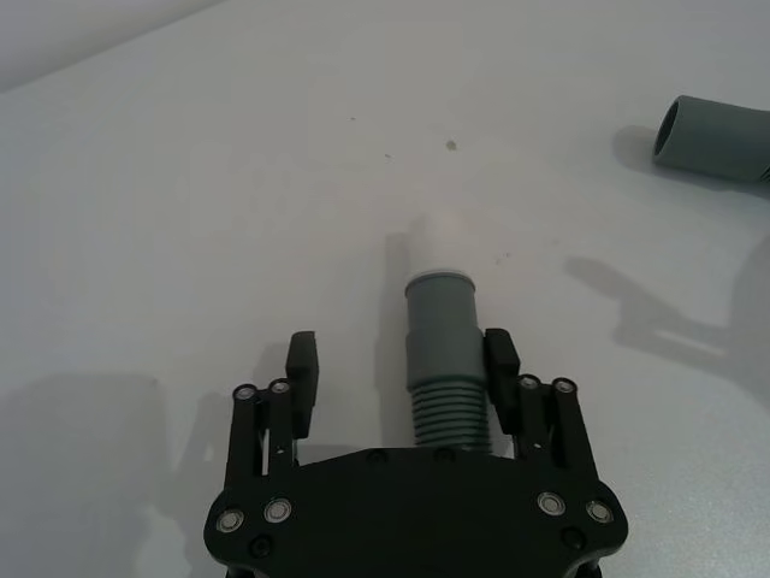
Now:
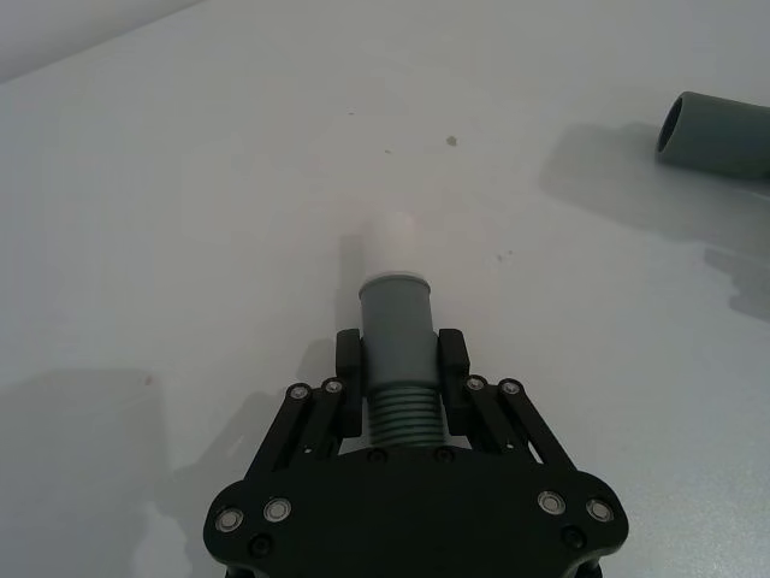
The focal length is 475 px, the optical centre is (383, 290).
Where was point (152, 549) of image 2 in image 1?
[157, 547]
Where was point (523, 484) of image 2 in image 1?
on the gripper
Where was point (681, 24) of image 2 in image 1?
[676, 29]
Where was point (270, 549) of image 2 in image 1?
on the gripper
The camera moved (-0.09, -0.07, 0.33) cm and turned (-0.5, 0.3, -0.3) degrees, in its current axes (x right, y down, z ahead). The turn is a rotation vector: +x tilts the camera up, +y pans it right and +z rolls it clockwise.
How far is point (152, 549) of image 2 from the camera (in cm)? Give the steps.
Same point in image 1: (157, 547)
Lens distortion: small
Corrected for the turn = (157, 547) rotated by (0.5, -0.3, 0.3) degrees = (154, 541)
Disparity in y = 541 - 549 = -8 px, too small to triangulate
Depth by eye ≈ 14.4 cm
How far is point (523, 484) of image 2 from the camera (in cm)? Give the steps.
Same point in image 1: it moves with the camera, so can't triangulate
Depth by eye ≈ 9.6 cm
